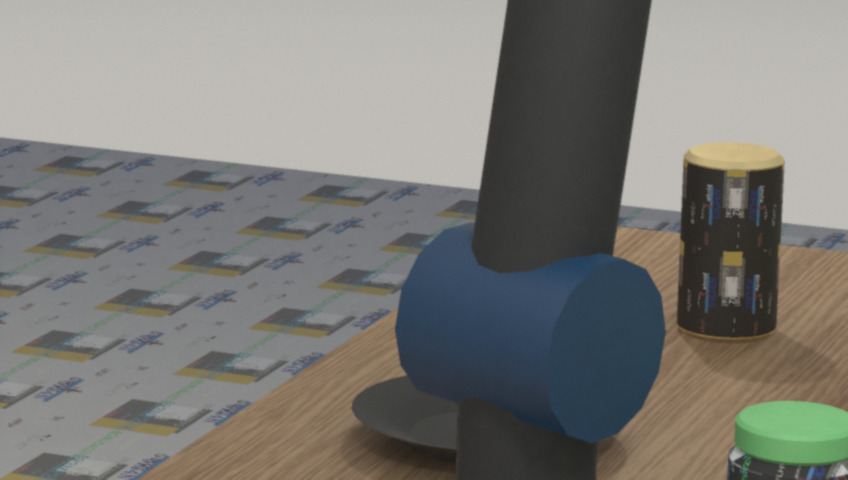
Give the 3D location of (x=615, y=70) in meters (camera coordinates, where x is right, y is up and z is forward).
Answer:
(0.091, 0.080, 1.485)

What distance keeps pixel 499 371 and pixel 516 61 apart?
0.483 ft

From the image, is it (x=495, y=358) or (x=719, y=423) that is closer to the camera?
(x=495, y=358)

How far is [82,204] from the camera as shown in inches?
247.85

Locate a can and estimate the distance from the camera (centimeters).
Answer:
(730, 242), 203.8 centimeters

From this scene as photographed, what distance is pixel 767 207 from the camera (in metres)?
2.039

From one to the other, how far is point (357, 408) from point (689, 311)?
313 mm

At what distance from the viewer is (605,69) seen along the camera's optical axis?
1483 millimetres

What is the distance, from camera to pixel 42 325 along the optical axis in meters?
5.441

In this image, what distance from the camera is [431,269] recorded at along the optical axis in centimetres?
152.1

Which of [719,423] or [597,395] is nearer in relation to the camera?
[597,395]

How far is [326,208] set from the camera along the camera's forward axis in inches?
248.21

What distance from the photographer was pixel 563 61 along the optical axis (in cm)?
147.8

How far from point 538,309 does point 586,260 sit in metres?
0.036

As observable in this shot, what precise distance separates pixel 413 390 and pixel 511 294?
16.39 inches

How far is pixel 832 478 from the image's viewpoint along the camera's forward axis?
1.516 m

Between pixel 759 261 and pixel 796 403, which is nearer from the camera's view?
pixel 796 403

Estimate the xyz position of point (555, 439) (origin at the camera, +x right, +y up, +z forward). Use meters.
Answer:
(0.063, -0.096, 1.508)
